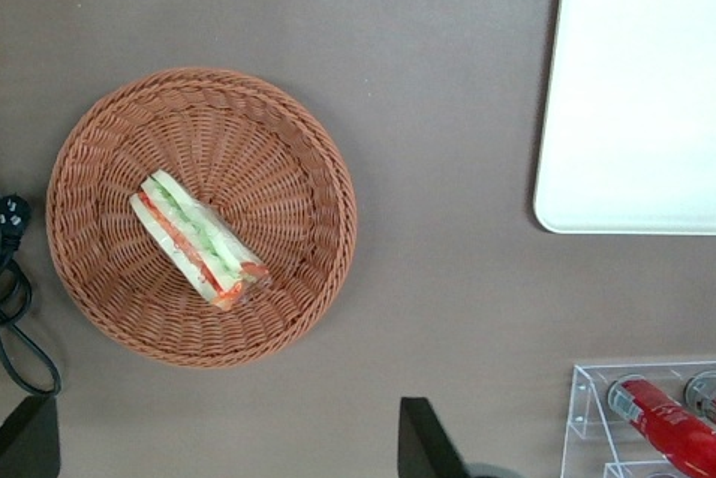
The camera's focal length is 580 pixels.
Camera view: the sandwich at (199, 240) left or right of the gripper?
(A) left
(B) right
A
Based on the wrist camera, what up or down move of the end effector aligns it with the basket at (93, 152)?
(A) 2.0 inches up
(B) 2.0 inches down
A
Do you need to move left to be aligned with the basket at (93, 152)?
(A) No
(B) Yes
B
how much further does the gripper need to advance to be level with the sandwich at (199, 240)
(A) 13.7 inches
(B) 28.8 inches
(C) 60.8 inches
A
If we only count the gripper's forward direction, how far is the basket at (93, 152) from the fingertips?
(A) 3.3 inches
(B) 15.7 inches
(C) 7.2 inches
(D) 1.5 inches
B
